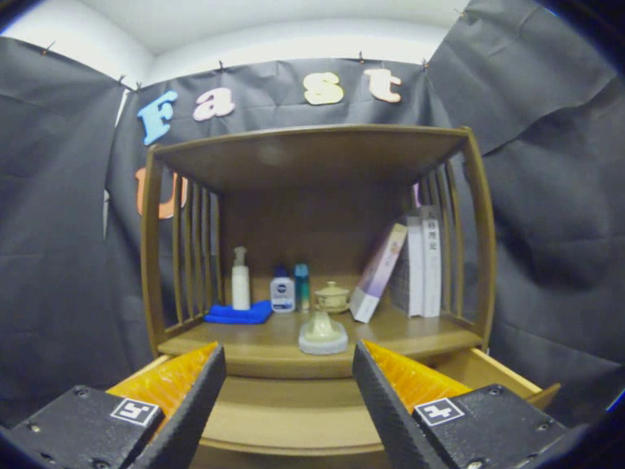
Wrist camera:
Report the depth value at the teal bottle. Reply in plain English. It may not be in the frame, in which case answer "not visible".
Close to 0.656 m.
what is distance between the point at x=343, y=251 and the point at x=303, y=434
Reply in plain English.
About 0.514 m apart.
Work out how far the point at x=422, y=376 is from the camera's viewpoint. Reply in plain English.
Approximately 0.093 m.
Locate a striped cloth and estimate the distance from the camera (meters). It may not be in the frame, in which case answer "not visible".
not visible
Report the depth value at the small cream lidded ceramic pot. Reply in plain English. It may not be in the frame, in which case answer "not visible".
Its depth is about 0.600 m.
